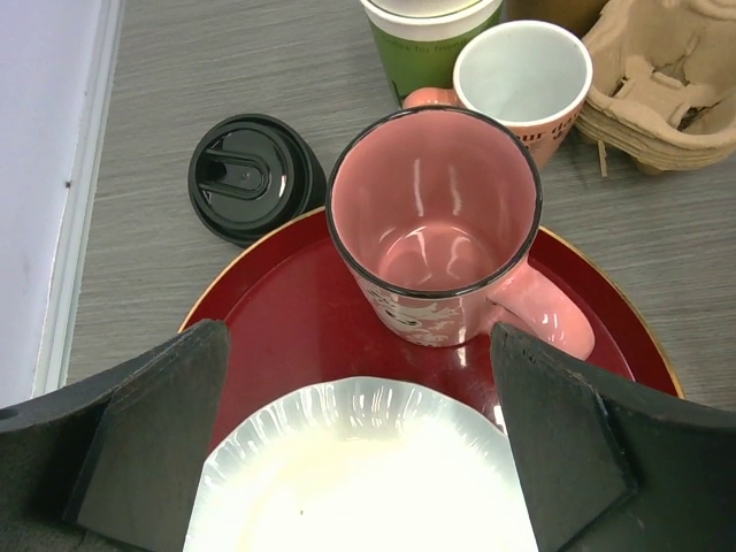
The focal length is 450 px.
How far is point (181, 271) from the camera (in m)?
0.327
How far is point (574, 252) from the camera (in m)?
0.256
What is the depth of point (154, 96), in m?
0.384
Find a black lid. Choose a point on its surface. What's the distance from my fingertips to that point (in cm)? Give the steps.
Where the fingertips would meet: at (358, 333), depth ≈ 14.9 cm
Black lid: at (257, 175), depth ≈ 29.0 cm
Forward = object depth − fingertip depth = 29.0 − 14.9 = 14.1 cm
Right of the fingertips ≈ -6.9 cm
Down from the fingertips ≈ -8.4 cm
Total distance = √(forward² + right² + down²) = √(14.1² + (-6.9)² + (-8.4)²) = 17.8 cm
